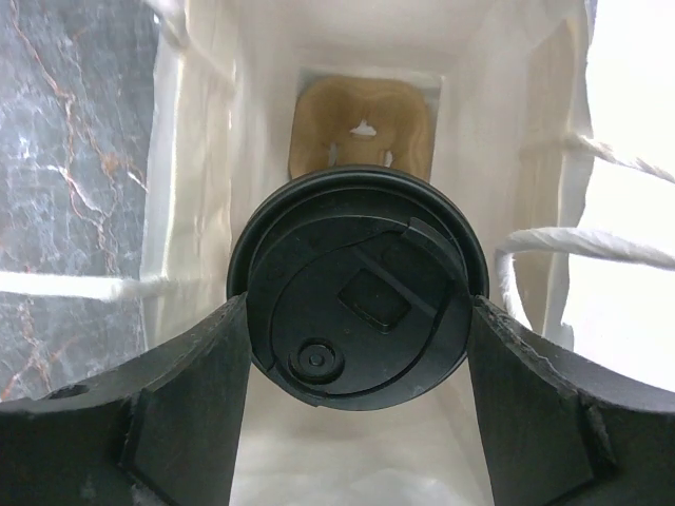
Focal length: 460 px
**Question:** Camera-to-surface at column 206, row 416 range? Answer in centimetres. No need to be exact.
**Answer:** 10 centimetres

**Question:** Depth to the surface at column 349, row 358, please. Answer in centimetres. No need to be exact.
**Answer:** 15 centimetres

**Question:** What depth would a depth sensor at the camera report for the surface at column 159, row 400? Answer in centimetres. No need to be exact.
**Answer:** 8 centimetres

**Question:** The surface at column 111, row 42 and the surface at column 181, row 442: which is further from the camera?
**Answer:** The surface at column 111, row 42

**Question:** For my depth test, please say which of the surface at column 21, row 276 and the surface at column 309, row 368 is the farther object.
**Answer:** The surface at column 21, row 276

